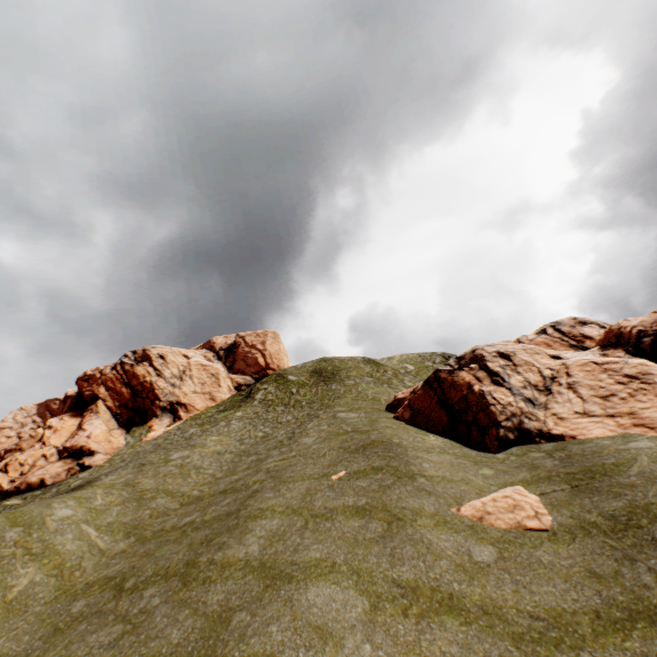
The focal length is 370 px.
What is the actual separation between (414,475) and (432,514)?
3.05 m

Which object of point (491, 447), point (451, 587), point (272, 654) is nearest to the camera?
point (272, 654)

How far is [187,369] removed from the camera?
4738cm

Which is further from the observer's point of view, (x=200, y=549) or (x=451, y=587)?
(x=200, y=549)

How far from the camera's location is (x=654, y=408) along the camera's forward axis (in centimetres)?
1569

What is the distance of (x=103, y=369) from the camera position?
4502cm

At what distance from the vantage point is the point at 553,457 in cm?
1526

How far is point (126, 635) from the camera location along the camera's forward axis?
9.71m

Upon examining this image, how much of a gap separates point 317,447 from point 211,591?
486 inches

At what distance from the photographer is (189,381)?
152ft

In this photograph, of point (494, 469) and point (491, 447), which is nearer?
point (494, 469)

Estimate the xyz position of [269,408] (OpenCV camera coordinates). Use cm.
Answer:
(-606, 841, 3719)

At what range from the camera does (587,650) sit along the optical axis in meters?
6.95

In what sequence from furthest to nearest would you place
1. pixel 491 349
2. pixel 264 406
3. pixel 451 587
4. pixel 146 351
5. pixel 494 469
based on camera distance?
pixel 146 351 → pixel 264 406 → pixel 491 349 → pixel 494 469 → pixel 451 587

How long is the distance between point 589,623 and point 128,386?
46.2 meters

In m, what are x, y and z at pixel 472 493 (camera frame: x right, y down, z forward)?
(5.51, 6.38, 13.69)

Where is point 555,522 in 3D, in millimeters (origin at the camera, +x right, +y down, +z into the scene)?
(7120, 6147, 11130)

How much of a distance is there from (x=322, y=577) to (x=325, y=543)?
166 cm

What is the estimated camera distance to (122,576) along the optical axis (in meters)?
13.3

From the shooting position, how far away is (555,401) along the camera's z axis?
1946 cm

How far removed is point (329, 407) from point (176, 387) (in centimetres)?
2254

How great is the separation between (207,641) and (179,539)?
708 cm

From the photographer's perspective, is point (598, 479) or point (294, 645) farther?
point (598, 479)
